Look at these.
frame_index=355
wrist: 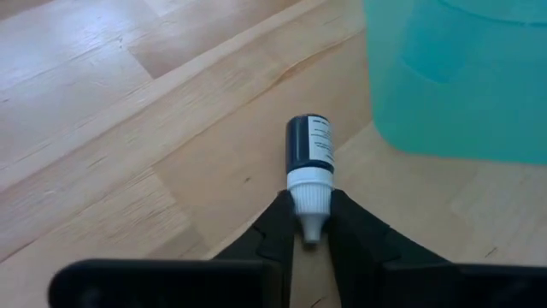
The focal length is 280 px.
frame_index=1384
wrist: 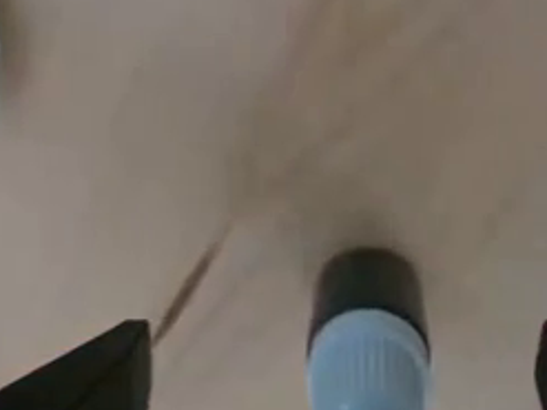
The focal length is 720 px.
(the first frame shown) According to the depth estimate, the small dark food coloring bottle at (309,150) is 9.3cm from the camera.
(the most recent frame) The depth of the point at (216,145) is 12.3cm.
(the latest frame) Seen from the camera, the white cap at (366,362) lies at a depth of 9.8cm.
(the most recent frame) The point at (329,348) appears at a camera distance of 10.3cm.
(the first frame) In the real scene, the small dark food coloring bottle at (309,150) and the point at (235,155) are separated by 3.0cm, point to point.
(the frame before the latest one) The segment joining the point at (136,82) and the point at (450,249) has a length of 14.2cm.
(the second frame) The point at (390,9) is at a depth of 11.4cm.
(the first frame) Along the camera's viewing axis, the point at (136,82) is 12.6cm out.
